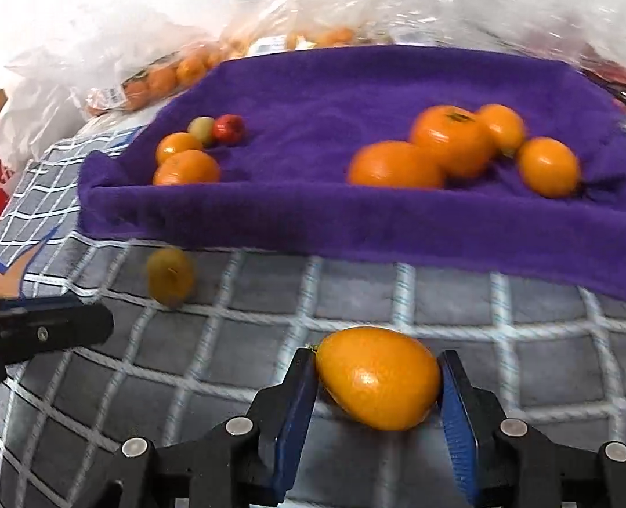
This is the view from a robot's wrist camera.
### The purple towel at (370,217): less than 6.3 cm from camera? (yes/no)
no

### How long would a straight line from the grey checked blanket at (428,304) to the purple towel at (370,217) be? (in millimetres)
approx. 44 mm

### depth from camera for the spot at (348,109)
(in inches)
approx. 10.2 in

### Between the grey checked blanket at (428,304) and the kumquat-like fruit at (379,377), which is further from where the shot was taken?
the grey checked blanket

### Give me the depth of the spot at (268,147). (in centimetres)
approx. 24.2 cm

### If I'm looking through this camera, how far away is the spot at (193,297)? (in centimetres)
approx. 17.1 cm

